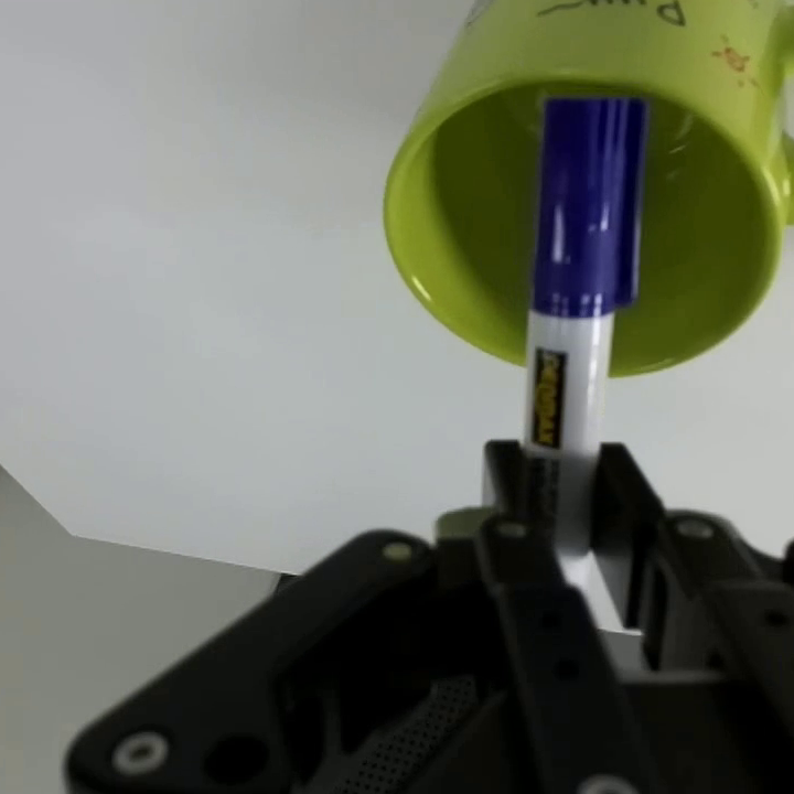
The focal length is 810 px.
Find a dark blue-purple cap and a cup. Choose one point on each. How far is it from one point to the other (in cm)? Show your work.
Dark blue-purple cap: at (594, 128), depth: about 13.8 cm
Cup: at (703, 56), depth: about 13.5 cm
Offset in the image plane: about 2.1 cm
Depth offset = 13.8 - 13.5 = 0.3 cm
Straight-line distance = sqrt(offset in the image plane^2 + depth offset^2) = sqrt(2.1^2 + 0.3^2) = 2.1 cm
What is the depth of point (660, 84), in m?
0.13
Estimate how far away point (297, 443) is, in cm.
46.4
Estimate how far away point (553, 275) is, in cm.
14.7
